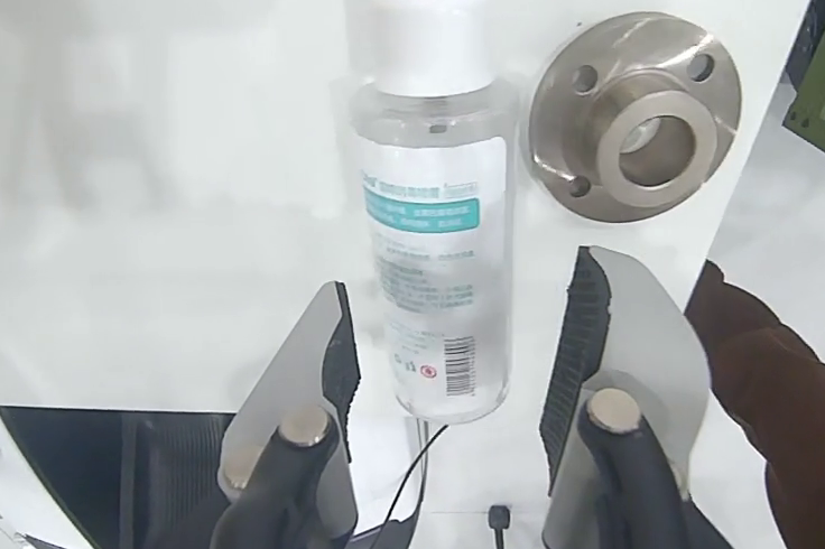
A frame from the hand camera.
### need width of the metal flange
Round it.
approximately 6 cm

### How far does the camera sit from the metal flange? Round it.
approximately 12 cm

